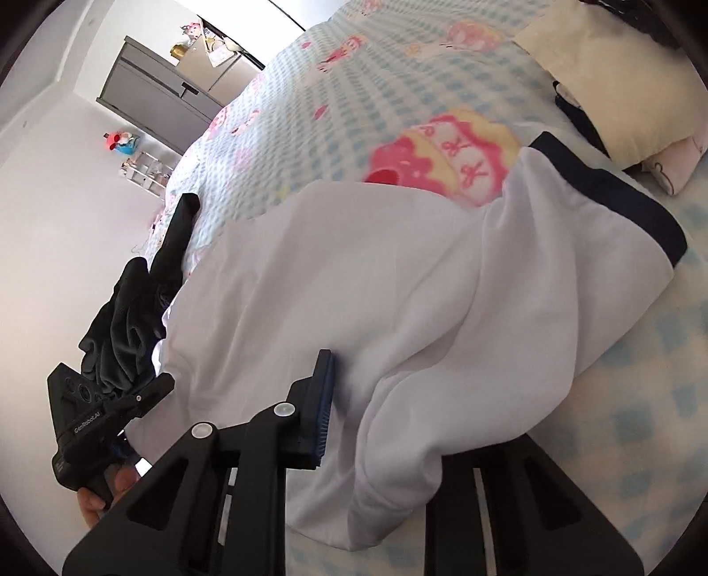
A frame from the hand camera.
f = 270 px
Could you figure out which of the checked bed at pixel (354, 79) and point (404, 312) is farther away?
checked bed at pixel (354, 79)
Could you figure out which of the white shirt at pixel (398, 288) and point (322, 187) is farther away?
point (322, 187)
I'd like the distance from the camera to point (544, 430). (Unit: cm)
7.3
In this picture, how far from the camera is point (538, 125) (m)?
0.112
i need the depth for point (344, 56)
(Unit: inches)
13.5
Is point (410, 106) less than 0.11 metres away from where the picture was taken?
no
